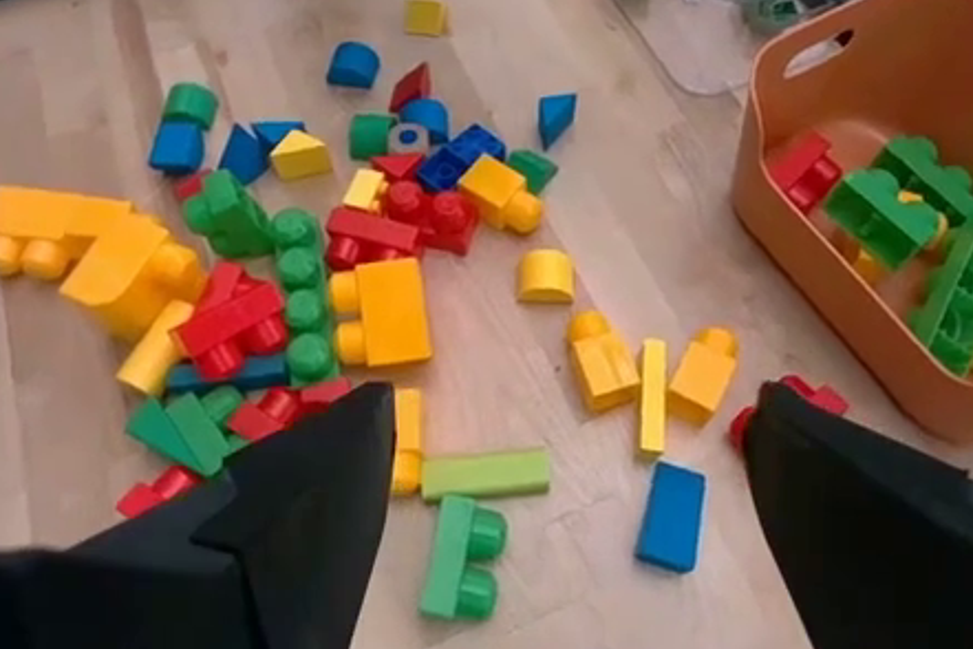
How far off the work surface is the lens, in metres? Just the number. 0.441
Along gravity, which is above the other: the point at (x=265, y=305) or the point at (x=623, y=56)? point at (x=265, y=305)
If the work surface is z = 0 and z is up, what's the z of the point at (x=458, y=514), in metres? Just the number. 0.028
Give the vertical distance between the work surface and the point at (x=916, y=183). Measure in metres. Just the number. 0.028
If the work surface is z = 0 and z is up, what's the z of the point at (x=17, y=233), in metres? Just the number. 0.033
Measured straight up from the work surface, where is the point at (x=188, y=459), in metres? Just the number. 0.030
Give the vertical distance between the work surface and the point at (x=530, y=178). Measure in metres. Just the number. 0.016
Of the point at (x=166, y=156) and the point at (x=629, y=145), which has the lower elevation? point at (x=629, y=145)
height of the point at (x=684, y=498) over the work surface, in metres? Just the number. 0.015
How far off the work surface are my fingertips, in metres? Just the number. 0.336
